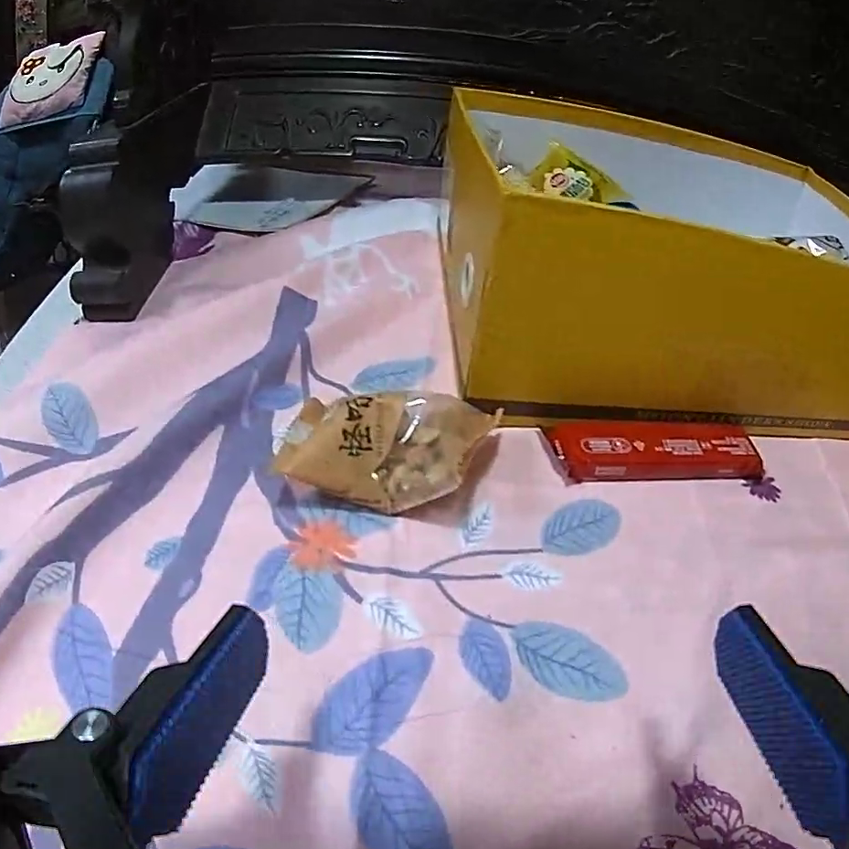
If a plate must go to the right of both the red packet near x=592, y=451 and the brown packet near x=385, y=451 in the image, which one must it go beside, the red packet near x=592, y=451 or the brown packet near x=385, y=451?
the red packet
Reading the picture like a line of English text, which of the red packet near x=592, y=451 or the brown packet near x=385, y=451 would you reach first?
the brown packet
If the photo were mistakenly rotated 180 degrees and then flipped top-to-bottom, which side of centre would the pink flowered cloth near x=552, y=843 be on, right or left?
left
